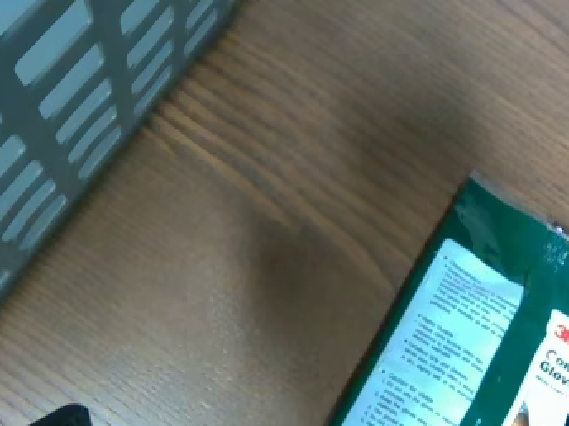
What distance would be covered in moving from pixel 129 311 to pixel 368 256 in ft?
0.41

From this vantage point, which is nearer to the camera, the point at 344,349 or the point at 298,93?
the point at 344,349

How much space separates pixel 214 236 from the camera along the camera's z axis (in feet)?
0.92

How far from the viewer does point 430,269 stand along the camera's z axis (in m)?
0.28

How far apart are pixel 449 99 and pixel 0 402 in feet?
0.93

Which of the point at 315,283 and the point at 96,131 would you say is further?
the point at 315,283

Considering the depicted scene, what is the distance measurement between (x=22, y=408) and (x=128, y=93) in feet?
0.50

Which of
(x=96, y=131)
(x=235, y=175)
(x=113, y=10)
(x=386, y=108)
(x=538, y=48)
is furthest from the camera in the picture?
(x=538, y=48)

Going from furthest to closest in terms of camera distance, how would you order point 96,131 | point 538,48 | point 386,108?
point 538,48 > point 386,108 > point 96,131

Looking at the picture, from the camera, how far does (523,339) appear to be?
0.876 feet

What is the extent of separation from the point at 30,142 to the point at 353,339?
0.576 feet

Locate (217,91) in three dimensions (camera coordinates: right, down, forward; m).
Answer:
(-0.036, -0.066, 0.303)

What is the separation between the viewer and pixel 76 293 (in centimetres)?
26.6

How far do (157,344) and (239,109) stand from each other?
13.2 cm

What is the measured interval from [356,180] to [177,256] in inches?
4.08

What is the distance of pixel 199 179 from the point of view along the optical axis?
0.29m

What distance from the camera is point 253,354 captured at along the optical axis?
26.5 cm

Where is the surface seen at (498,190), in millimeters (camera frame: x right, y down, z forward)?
(124, -13, 302)

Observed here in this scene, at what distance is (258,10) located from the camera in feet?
1.05

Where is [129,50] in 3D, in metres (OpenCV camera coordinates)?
(-0.052, -0.055, 0.188)

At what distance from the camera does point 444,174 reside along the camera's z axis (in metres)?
0.30

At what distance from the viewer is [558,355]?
0.27 meters

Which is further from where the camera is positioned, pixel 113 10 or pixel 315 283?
pixel 315 283
